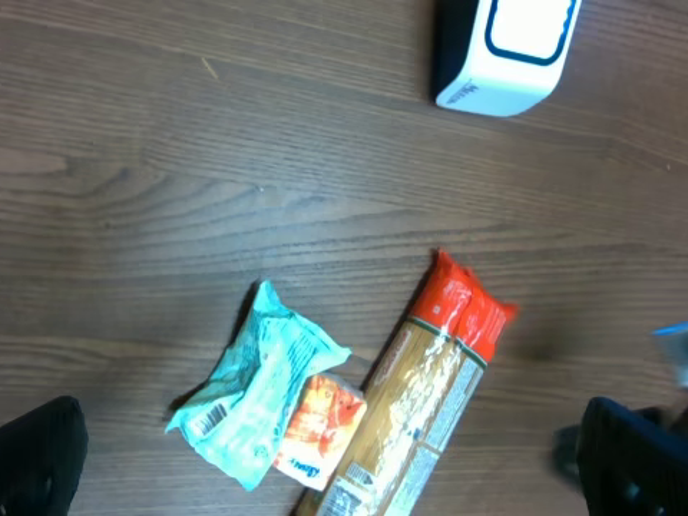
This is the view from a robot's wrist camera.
For this image, determine the depth of the surface at 265,66.
14.0 inches

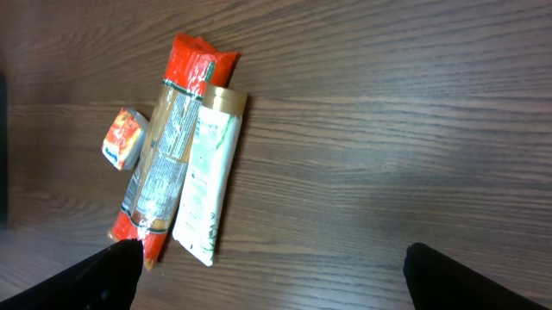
For this image, determine the depth of the surface at 509,71.
9.2 inches

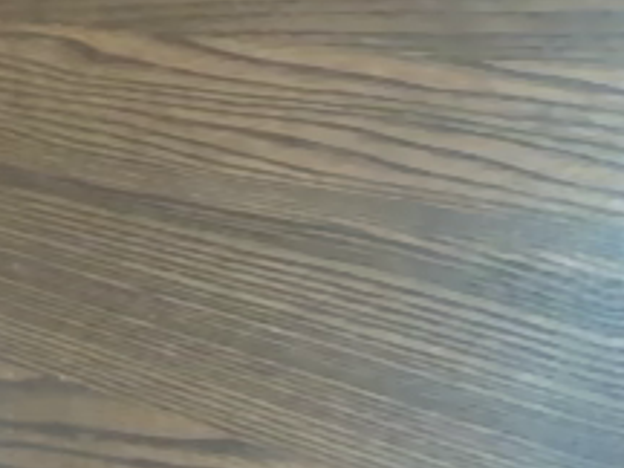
For this image, determine the depth of the surface at 70,339.
17.1 inches

